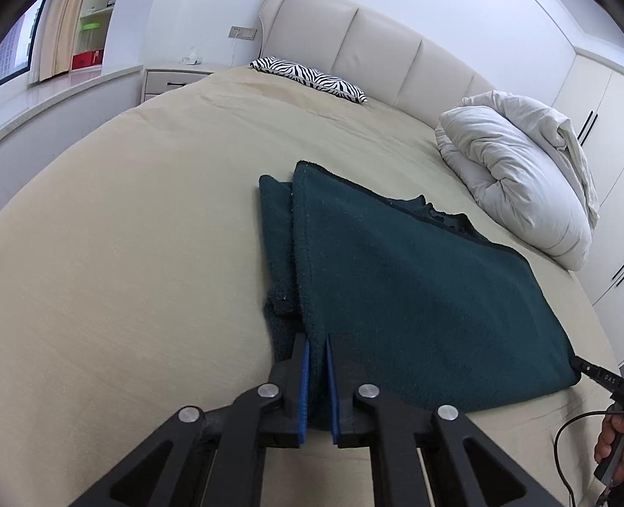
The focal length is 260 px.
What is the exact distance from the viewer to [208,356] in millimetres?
116

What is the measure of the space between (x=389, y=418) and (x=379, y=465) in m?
0.016

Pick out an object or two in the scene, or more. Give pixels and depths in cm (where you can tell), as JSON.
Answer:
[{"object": "bed", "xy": [144, 233], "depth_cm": 15.5}, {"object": "dark green sweater", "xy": [399, 284], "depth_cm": 18.1}, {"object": "headboard", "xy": [378, 51]}]

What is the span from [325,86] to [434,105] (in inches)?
30.07

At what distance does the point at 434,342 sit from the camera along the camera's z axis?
6.13 inches

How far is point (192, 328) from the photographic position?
0.124m

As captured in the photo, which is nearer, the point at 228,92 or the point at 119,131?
the point at 119,131

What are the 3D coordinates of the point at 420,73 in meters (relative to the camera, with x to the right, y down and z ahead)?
(0.635, -1.085, 1.169)

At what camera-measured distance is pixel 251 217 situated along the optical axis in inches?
7.94

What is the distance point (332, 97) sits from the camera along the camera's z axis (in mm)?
896

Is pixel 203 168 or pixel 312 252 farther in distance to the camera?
pixel 203 168

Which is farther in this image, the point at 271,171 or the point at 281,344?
the point at 271,171

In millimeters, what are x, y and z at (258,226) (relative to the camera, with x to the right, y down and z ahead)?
(-42, -21, 197)

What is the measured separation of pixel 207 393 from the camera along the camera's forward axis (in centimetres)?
10.3

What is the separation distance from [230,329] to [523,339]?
27.4 cm

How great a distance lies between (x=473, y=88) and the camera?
3.824ft

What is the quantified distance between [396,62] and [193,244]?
1598 millimetres

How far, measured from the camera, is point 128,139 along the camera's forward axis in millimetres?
238
